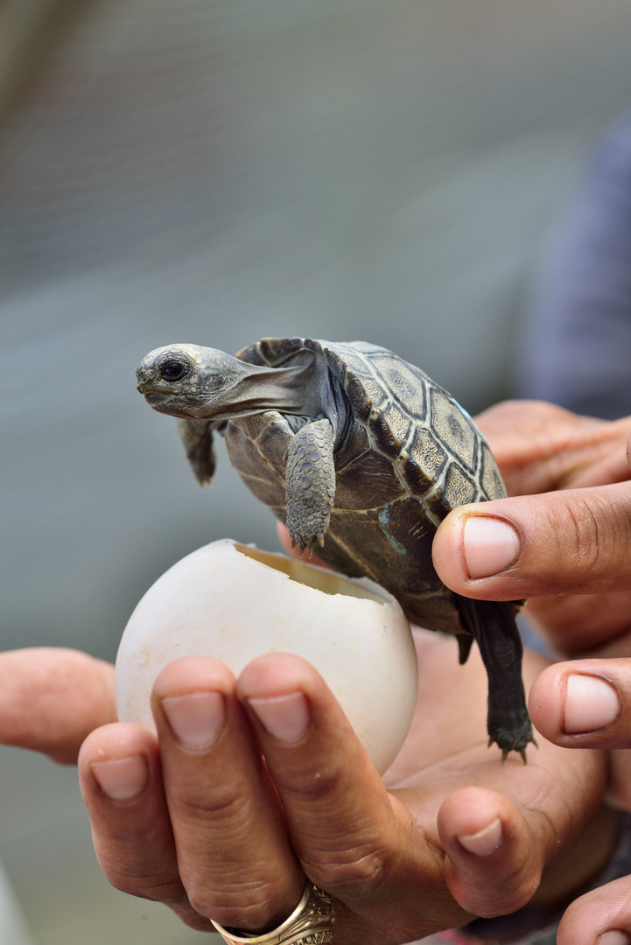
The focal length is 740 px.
Q: How far into the scene is the white eggshell at column 275, row 621, counting from the camera? (in cm)
A: 13.0 cm
Q: What's the z-distance of the baby tortoise from the camera? (in cm)
A: 14.1 cm
Q: How far is it from the white eggshell at column 275, row 621 over to the baby tortoise at column 353, row 474? (in cm)
A: 3.2 cm
Q: Along the optical axis, what's the offset from point column 282, row 675 to point column 466, row 536? (in cm)
A: 2.0 cm
